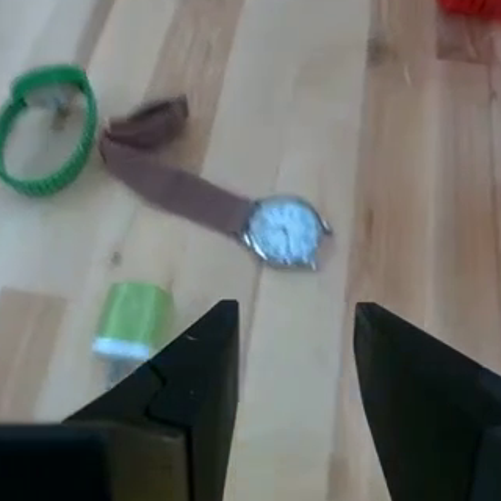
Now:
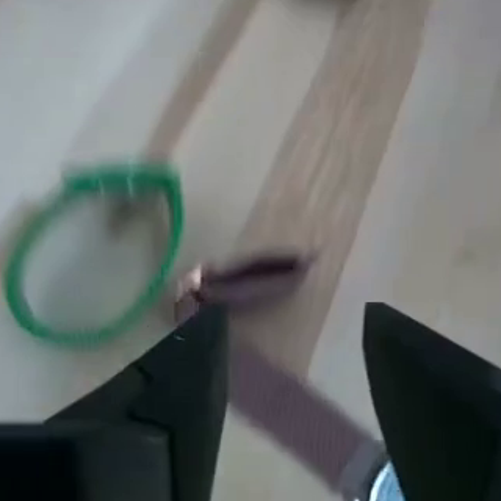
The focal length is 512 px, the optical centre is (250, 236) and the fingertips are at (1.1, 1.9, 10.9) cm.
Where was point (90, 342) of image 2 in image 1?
[50, 182]
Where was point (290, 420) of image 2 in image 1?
[187, 200]
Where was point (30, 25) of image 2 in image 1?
out of view
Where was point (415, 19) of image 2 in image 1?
out of view
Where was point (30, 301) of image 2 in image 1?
[10, 170]
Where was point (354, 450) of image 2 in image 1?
[235, 208]
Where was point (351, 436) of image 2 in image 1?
[231, 200]
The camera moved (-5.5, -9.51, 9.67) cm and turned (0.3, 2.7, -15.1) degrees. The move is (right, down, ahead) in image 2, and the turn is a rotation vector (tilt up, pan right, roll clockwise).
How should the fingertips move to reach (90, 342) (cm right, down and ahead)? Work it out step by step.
In image 1: (50, 182)
Lens distortion: small
With the camera's turn undone = (50, 182) rotated by (-0.3, -2.7, 15.1) degrees = (43, 129)
Shift in y = 129 - 342 = -213 px
Pixels from centre = 129 - 236 = -107 px
Depth = (focal length * move down - pixels from centre * move ahead) / shift = (512 * (-9.51) - (-107) * 9.67) / (-213) = (-4869.12 - (-1034.69)) / (-213) = -3834.43 / (-213) = 18.0 cm
Right of the camera = (x - centre x) * depth / focal length = (90 - 250) * 18.0 / 512 = -5.6 cm
Down from the camera = (y - centre y) * depth / focal length = (342 - 236) * 18.0 / 512 = 3.7 cm
From the fingertips = (right, down, depth) - fingertips = (-5.6, 3.7, 18.0) - (1.1, 1.9, 10.9) = (-6.7, 1.8, 7.1) cm
Between the fingers? no
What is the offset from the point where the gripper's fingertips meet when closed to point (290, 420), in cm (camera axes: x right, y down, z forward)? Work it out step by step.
In image 1: (187, 200)
Lens distortion: small
With the camera's turn undone = (187, 200) rotated by (-0.3, -2.7, 15.1) degrees = (174, 184)
Shift in y = 184 - 420 = -236 px
Pixels from centre = 184 - 236 = -52 px
Depth = (focal length * move down - pixels from centre * move ahead) / shift = (512 * (-9.51) - (-52) * 9.67) / (-236) = (-4869.12 - (-502.84)) / (-236) = -4366.28 / (-236) = 18.5 cm
Right of the camera = (x - centre x) * depth / focal length = (290 - 250) * 18.5 / 512 = 1.4 cm
Down from the camera = (y - centre y) * depth / focal length = (420 - 236) * 18.5 / 512 = 6.6 cm
From the fingertips = (right, down, depth) - fingertips = (1.4, 6.6, 18.5) - (1.1, 1.9, 10.9) = (0.3, 4.7, 7.6) cm
Between the fingers? no
